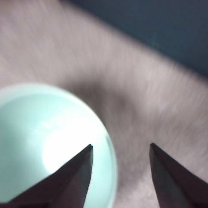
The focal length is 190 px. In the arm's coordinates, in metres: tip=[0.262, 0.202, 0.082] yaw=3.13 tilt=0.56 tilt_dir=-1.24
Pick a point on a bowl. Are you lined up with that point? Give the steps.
Bowl: at (30, 143)
Going straight down, the gripper lands at: (133, 144)
Gap right in the picture ≈ -0.098 m
Gap up in the picture ≈ 0.000 m
Picture right, in the arm's axes = (cos(yaw), sin(yaw)) = (cos(3.13), sin(3.13)) = (-1.000, 0.012)
Picture up, in the arm's axes = (-sin(yaw), cos(yaw)) = (-0.012, -1.000)
Move = gap right × picture right + gap up × picture up = -0.098 × (-1.000, 0.012) + 0.000 × (-0.012, -1.000) = (0.098, -0.001) m
Target = tip + move = (0.262, 0.202) + (0.098, -0.001) = (0.360, 0.201) m
Length of the move = √(0.098² + (-0.001)²) = 0.098 m
Lined up (within 0.02 m)? 0.098 ≥ 0.02, so no
